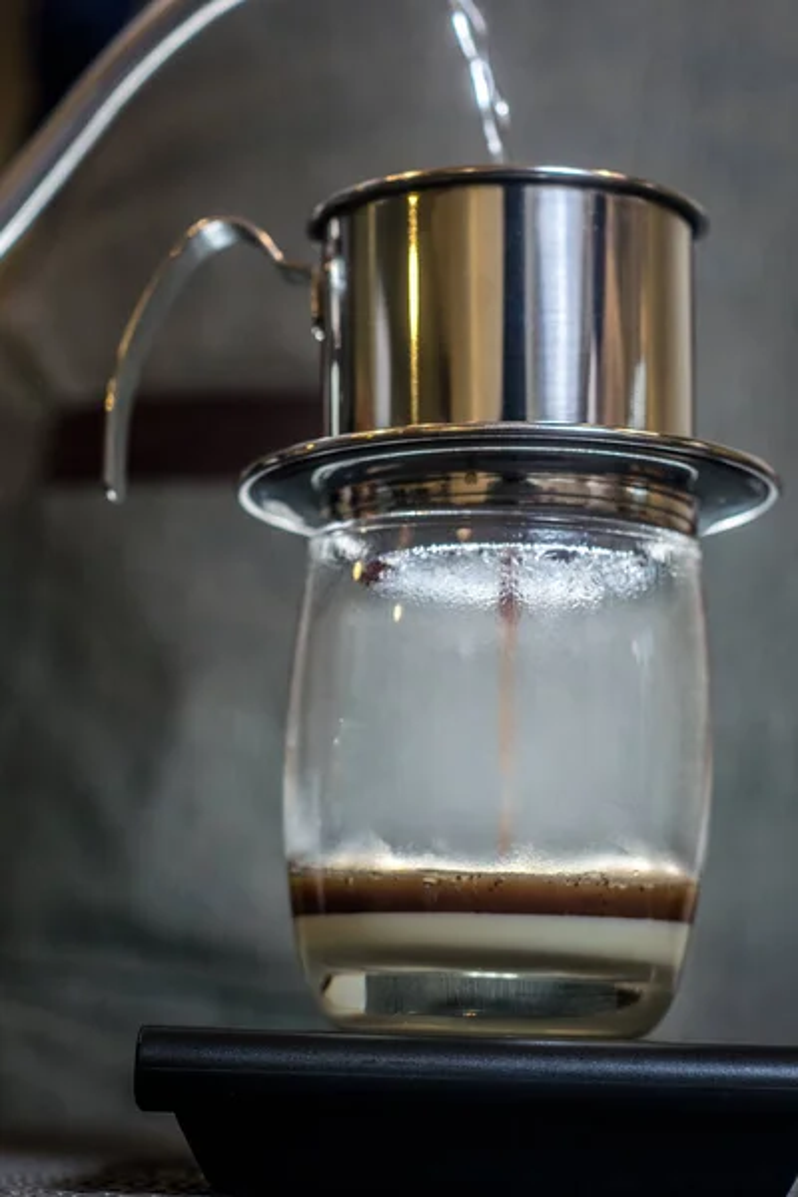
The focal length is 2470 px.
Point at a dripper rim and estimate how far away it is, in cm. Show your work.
Location: (499, 178)
Opposite edges: (316, 206), (695, 202)
Apparent size = sqrt((695 - 316)^2 + (206 - 202)^2) = 379 px
Actual size ≈ 6.3 cm
Distance = focal length * actual size / apparent size = 2470 * 6.3 / 379 = 41.1 cm
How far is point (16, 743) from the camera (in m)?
0.505
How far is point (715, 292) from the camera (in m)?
0.500
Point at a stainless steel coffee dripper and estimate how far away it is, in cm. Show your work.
Location: (483, 354)
Opposite edges: (124, 336), (687, 366)
Apparent size = sqrt((687 - 124)^2 + (366 - 336)^2) = 564 px
Actual size ≈ 9.4 cm
Distance = focal length * actual size / apparent size = 2470 * 9.4 / 564 = 41.2 cm
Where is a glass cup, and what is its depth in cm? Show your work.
Location: (497, 771)
Opposite edges: (481, 1030), (513, 515)
Apparent size = sqrt((513 - 481)^2 + (1030 - 515)^2) = 516 px
Actual size ≈ 8.6 cm
Distance = focal length * actual size / apparent size = 2470 * 8.6 / 516 = 41.2 cm
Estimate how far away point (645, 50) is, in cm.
50.7
